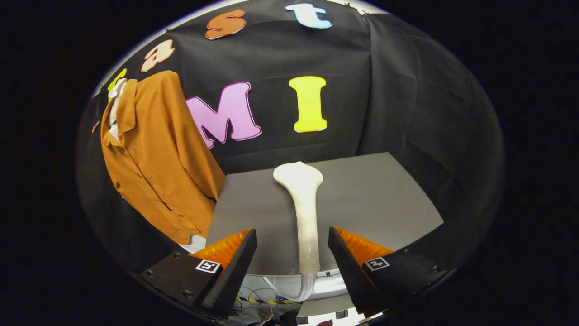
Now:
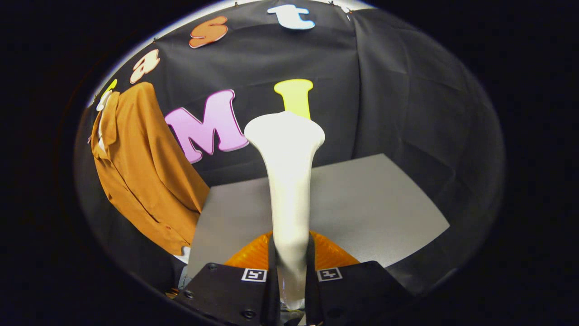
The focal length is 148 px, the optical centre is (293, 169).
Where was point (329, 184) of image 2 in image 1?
[335, 179]
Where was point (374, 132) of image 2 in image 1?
[380, 131]
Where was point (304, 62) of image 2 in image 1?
[319, 60]
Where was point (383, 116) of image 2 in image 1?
[390, 116]
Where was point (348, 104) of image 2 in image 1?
[358, 103]
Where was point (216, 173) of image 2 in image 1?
[228, 161]
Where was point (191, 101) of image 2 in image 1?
[206, 91]
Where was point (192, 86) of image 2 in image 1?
[207, 76]
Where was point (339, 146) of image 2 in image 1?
[346, 142]
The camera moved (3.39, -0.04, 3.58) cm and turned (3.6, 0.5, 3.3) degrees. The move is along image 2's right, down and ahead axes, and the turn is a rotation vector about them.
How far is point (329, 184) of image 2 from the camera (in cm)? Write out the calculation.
Same point in image 1: (335, 179)
Lens distortion: small
Corrected for the turn = (335, 179) rotated by (-3.6, -0.5, -3.3) degrees = (335, 186)
Parallax in x = 335 - 329 = 6 px, too small to triangulate
Depth by eye ≈ 33.2 cm
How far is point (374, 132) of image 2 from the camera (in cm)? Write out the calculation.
Same point in image 1: (380, 131)
Lens distortion: too large to triangulate
Depth by eye ≈ 65.9 cm
